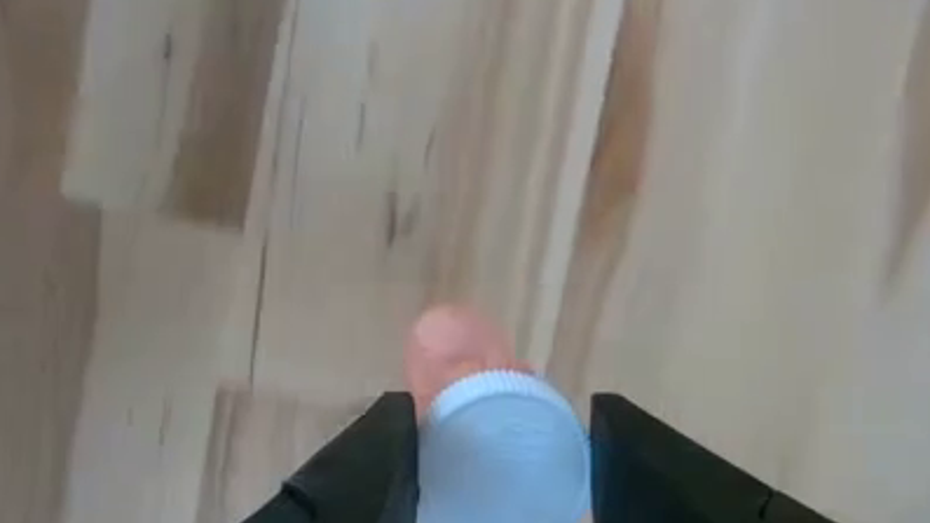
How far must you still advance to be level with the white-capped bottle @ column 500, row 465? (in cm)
1.2 centimeters
